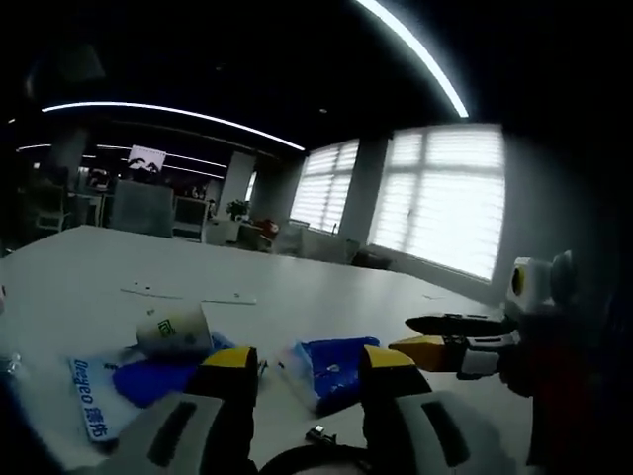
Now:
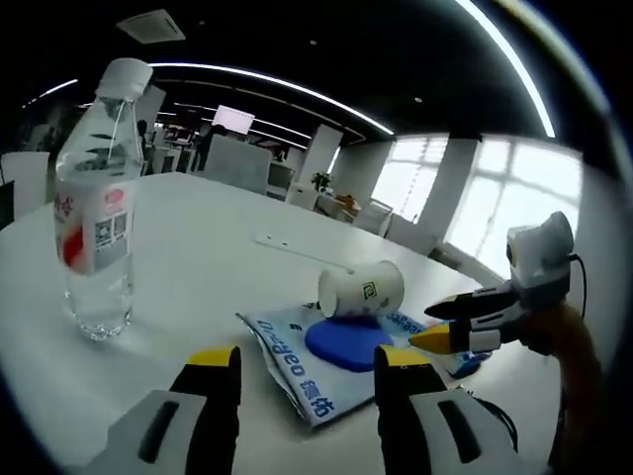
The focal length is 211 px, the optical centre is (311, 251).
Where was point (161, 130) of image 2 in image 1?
[86, 175]
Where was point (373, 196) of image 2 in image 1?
[291, 215]
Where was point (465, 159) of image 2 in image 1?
[377, 159]
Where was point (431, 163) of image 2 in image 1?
[344, 171]
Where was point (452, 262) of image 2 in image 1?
[381, 263]
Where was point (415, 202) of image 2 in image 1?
[333, 212]
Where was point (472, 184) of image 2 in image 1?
[387, 182]
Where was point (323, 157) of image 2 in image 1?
[240, 185]
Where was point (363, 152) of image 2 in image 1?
[278, 173]
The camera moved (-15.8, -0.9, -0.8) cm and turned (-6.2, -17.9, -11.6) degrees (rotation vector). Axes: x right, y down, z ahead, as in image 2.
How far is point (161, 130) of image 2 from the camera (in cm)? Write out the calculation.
In image 1: (86, 175)
Lens distortion: too large to triangulate
Depth by eye ≈ 307.7 cm
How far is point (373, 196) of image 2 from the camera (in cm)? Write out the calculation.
In image 1: (291, 215)
Lens distortion: small
Without the rotation = (291, 215) rotated by (6.2, 17.9, 11.6) degrees = (368, 193)
Shift in x = 368 − 373 = -5 px, too small to triangulate
Depth by eye ≈ 433.6 cm
